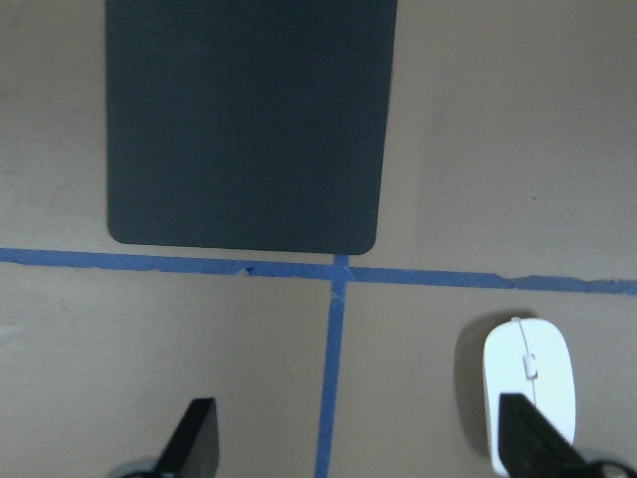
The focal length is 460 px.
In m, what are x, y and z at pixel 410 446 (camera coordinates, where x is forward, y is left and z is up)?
(0.317, -0.062, -0.142)

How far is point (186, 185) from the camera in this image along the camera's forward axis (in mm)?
272

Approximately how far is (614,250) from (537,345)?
81 millimetres

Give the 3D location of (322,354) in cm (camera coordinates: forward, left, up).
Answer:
(29.9, -0.2, -7.3)

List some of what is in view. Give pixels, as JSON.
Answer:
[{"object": "mouse", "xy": [528, 391]}]

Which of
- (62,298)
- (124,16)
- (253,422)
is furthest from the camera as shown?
(253,422)

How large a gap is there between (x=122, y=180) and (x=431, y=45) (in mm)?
195

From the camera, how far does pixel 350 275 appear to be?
0.29m

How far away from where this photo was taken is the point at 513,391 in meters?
0.28

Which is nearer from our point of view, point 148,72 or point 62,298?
point 148,72

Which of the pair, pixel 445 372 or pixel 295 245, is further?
pixel 445 372

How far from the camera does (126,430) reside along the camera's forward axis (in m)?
0.30

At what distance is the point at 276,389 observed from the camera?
303mm

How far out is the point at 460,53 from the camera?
267 mm

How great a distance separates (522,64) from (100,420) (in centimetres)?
34.3

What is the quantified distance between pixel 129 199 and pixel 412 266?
0.18 m

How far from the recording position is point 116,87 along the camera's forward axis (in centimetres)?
25.8

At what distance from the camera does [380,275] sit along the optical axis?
291 mm
